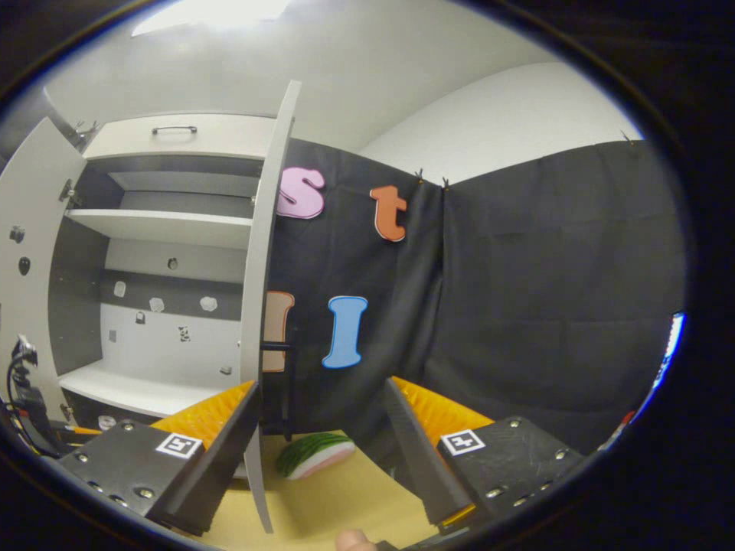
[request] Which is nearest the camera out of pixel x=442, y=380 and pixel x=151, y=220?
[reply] Pixel x=151, y=220
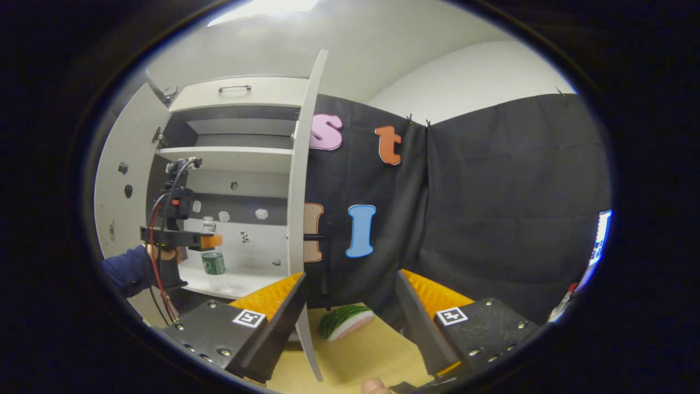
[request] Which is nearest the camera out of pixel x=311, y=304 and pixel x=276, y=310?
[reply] Pixel x=276, y=310
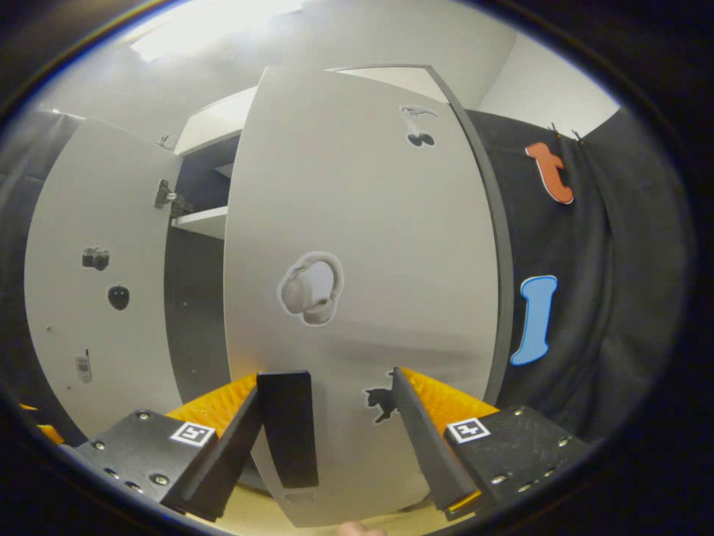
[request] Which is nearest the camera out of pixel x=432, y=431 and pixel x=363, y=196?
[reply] Pixel x=432, y=431
